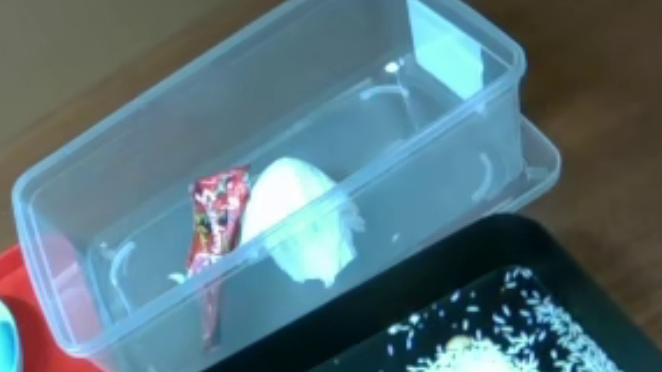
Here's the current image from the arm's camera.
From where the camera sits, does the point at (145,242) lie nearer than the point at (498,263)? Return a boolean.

False

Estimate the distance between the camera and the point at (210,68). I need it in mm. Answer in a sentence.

The point at (210,68) appears at a camera distance of 541mm.

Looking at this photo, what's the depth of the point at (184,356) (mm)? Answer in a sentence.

The point at (184,356) is at a depth of 473mm.

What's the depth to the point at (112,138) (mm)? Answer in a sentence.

The distance between the lens and the point at (112,138) is 531mm.

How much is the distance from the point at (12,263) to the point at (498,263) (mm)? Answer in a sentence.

The point at (12,263) and the point at (498,263) are 390mm apart.

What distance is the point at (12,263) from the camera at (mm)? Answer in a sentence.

From the viewpoint of this photo, the point at (12,263) is 605mm away.

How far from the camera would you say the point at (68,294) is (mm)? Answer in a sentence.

The picture puts the point at (68,294) at a depth of 462mm.

